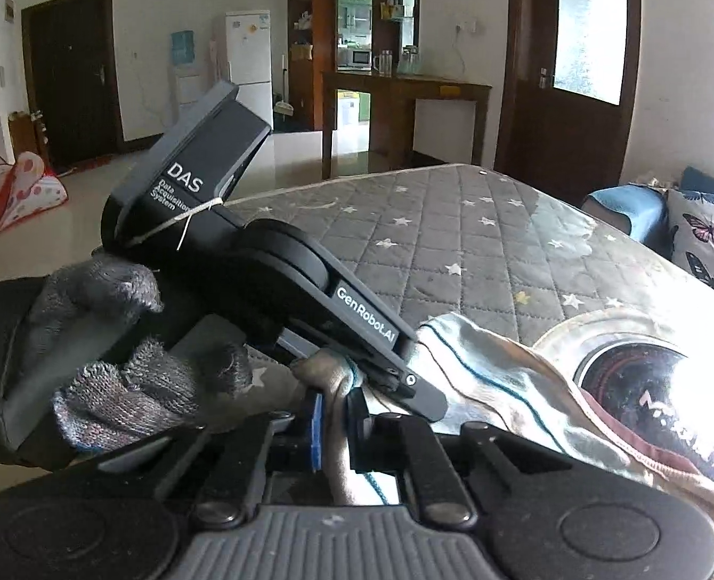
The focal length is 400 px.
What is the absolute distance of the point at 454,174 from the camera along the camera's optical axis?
68.8 centimetres

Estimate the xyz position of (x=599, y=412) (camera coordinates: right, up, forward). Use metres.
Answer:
(0.183, -0.090, 0.246)

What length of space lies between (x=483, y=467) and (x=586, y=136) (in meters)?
2.429

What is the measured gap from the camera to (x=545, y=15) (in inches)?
72.13

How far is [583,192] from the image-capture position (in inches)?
77.34

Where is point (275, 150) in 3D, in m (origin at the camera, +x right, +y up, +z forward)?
(-0.780, 1.358, 3.613)

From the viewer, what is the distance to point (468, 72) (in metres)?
2.292

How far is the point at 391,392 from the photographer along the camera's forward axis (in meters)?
0.177

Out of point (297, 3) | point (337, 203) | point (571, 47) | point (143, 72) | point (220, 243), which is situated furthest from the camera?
point (297, 3)

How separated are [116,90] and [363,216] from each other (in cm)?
435.0

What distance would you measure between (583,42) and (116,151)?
4.437m

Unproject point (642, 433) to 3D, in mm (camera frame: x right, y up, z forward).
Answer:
(218, -105, 225)

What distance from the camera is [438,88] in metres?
2.061

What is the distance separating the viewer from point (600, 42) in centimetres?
168.8

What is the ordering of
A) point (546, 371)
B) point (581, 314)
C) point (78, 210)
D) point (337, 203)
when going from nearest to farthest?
point (546, 371)
point (581, 314)
point (337, 203)
point (78, 210)

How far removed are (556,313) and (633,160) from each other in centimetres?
186.0

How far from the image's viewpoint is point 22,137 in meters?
2.428

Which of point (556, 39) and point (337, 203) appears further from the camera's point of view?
point (556, 39)

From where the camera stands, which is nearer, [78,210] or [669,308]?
[669,308]

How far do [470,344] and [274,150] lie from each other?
3.724m

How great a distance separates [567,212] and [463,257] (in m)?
0.291

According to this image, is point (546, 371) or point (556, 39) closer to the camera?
point (546, 371)

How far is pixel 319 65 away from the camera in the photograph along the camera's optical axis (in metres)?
4.001
